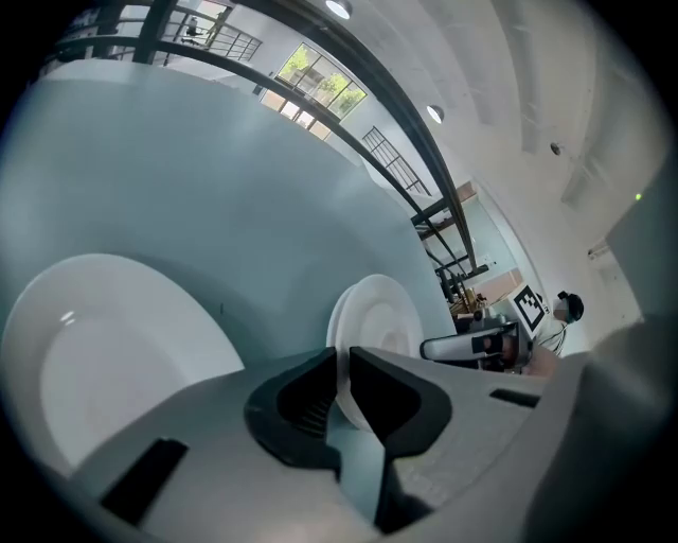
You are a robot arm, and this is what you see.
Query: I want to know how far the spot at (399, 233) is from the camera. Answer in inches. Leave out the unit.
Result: 16.4
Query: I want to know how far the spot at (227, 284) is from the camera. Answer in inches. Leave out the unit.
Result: 3.5
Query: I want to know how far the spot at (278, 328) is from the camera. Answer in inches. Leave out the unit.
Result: 4.0
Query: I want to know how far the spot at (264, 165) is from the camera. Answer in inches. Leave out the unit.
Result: 6.2
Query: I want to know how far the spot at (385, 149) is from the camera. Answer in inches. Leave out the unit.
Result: 200.2
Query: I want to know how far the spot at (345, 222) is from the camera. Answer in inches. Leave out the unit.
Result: 9.2
